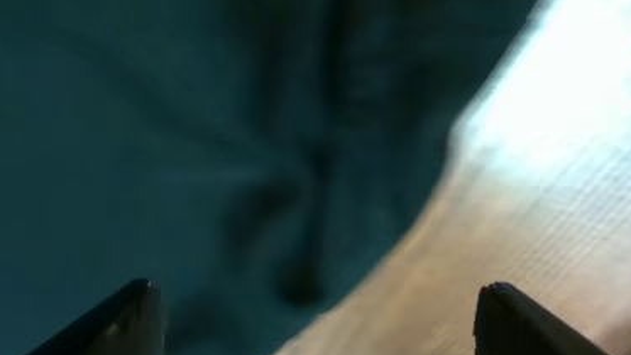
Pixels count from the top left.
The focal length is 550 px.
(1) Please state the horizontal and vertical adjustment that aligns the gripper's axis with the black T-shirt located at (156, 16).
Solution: 45 millimeters left / 32 millimeters up.
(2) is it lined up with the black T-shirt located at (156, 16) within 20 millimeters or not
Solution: No.
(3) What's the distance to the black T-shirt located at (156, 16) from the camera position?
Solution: About 150 millimeters.
